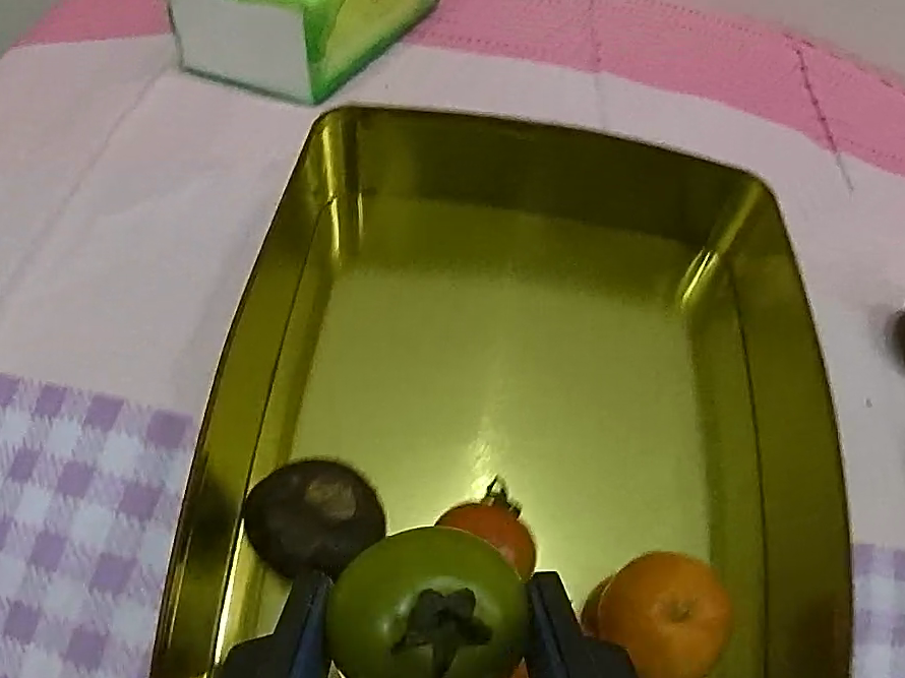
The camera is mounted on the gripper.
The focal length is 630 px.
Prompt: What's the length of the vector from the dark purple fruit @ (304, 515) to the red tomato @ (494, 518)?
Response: The direct distance between the dark purple fruit @ (304, 515) and the red tomato @ (494, 518) works out to 0.050 meters.

